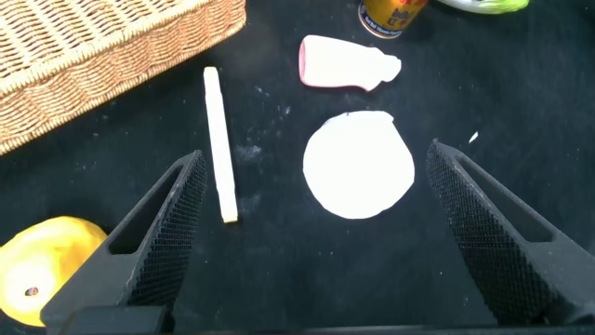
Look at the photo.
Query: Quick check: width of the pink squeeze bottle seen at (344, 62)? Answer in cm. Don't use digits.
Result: five centimetres
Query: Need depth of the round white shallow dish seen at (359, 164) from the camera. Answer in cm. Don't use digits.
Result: twenty-eight centimetres
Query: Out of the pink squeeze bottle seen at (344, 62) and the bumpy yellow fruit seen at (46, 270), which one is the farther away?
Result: the pink squeeze bottle
